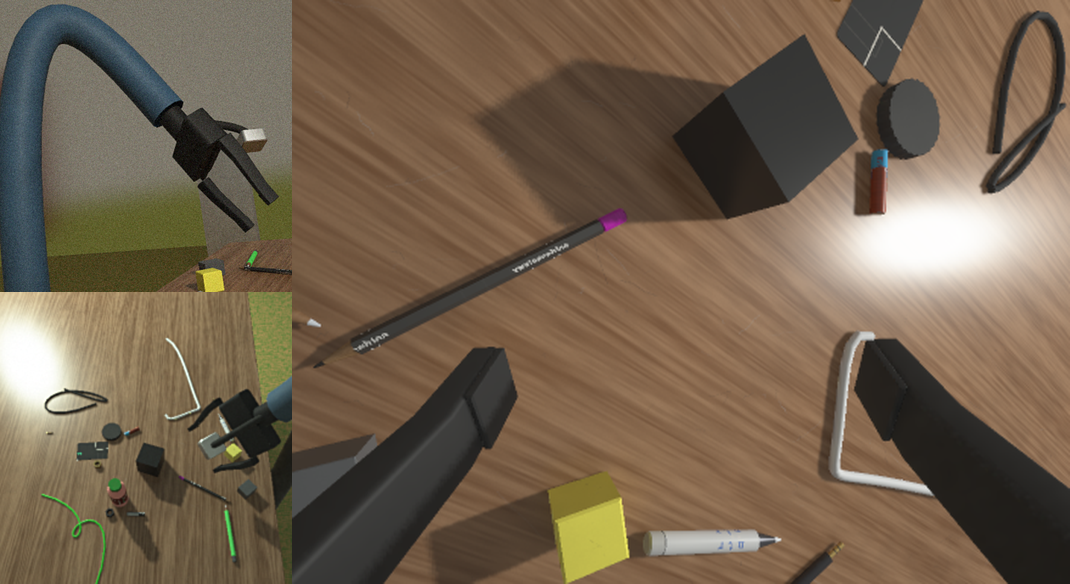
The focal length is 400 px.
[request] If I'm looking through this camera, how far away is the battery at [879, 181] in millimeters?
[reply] 275
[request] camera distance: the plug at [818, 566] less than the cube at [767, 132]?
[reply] No.
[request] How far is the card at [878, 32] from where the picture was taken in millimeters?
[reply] 282
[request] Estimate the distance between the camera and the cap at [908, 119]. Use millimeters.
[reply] 282
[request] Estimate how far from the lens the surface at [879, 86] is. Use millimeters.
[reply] 285
